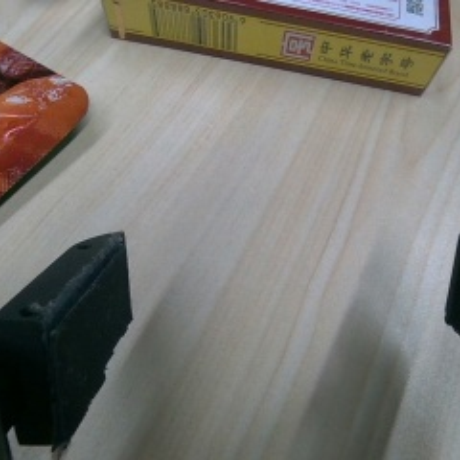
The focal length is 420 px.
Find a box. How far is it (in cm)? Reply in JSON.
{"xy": [298, 29], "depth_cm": 14.3}
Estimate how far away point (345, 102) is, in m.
0.154
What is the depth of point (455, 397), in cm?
11.2
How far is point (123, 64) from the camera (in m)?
0.153
